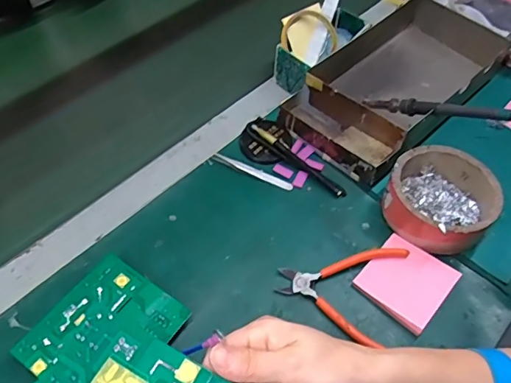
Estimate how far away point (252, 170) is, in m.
0.611
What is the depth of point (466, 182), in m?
0.536
